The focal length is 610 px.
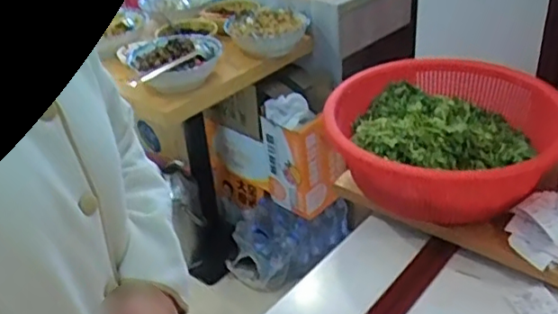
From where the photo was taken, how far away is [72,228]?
0.606 metres

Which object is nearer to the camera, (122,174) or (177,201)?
(122,174)

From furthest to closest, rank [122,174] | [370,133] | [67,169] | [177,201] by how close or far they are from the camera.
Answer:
[177,201]
[370,133]
[122,174]
[67,169]

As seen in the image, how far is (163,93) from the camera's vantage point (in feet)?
4.318

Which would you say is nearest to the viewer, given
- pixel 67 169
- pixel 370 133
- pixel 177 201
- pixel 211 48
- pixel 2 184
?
pixel 2 184

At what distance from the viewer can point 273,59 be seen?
4.411ft

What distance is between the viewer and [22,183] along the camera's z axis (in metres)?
0.554

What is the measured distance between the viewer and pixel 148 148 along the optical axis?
183.2 centimetres

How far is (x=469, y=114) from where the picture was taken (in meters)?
0.818

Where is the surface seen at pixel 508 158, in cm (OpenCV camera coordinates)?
(29.8, 0.2, 78.9)

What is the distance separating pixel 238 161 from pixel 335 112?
0.968 m

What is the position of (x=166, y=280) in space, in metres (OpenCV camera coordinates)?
(-0.134, 0.147, 0.724)

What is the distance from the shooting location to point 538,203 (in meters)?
0.703

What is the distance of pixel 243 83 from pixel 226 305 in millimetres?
704

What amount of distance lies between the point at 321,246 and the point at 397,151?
40.09 inches

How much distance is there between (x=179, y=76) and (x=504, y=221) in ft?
2.519

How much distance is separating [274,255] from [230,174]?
0.962 ft

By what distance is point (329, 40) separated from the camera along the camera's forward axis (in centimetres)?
142.5

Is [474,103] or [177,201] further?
[177,201]

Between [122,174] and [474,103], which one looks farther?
[474,103]

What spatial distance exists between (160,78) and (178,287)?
648 millimetres

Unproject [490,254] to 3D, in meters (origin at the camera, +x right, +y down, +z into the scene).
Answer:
(0.256, 0.118, 0.736)

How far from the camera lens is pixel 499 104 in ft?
2.685
